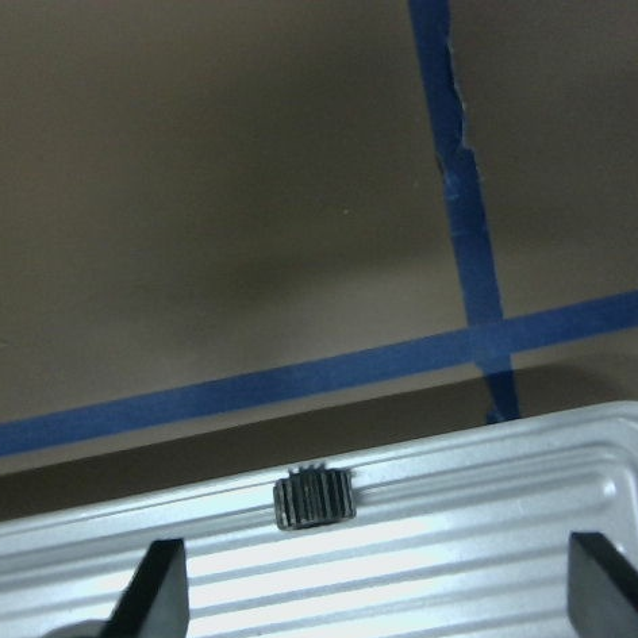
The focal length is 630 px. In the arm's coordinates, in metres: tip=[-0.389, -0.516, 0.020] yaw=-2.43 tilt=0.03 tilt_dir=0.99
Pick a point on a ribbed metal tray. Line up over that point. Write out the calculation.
Ribbed metal tray: at (449, 560)
Going straight down, the gripper lands at: (370, 512)
Error right in the picture ~ 0.024 m
Error up in the picture ~ -0.015 m
Picture right, in the arm's axes = (cos(yaw), sin(yaw)) = (cos(-2.43), sin(-2.43)) = (-0.757, -0.653)
Picture up, in the arm's axes = (-sin(yaw), cos(yaw)) = (0.653, -0.757)
Move = error right * picture right + error up * picture up = 0.024 * (-0.757, -0.653) + (-0.015) * (0.653, -0.757) = (-0.028, -0.004) m
New position = tip + move = (-0.389, -0.516) + (-0.028, -0.004) = (-0.417, -0.520) m
Length of the move = sqrt((-0.028)**2 + (-0.004)**2) = 0.028 m
Lined up already (within 0.02 m)? 0.028 >= 0.02, so no
